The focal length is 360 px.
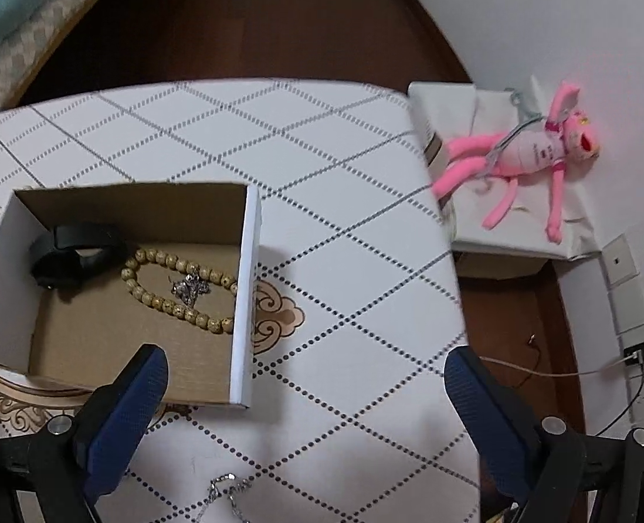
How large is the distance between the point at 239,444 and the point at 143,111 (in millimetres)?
307

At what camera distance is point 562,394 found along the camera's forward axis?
0.641 m

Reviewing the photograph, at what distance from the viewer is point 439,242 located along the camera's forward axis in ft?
0.902

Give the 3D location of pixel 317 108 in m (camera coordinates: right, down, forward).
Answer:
(-0.004, -0.146, 0.324)

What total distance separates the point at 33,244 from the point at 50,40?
1.907ft

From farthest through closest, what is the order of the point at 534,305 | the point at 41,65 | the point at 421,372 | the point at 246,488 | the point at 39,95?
the point at 39,95, the point at 534,305, the point at 41,65, the point at 421,372, the point at 246,488

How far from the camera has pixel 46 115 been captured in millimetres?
294

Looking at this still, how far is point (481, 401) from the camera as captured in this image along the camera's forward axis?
0.280 ft

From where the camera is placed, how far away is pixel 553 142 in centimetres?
56.4

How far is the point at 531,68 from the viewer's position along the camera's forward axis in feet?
2.232

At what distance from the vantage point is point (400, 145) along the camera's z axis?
1.029ft

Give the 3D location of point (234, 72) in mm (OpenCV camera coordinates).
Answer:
(-263, -579, 978)

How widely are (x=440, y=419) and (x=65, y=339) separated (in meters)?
0.267

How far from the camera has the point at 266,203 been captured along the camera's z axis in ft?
0.898

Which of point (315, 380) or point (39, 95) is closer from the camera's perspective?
point (315, 380)

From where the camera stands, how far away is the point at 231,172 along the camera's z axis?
282 mm

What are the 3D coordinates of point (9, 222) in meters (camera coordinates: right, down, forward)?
(-0.209, -0.024, 0.174)

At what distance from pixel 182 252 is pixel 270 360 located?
9.8cm

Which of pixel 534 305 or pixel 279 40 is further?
pixel 279 40

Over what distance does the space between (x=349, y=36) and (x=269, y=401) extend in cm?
129.7

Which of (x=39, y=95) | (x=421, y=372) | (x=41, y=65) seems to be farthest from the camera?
(x=39, y=95)

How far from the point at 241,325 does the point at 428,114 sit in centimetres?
67.9
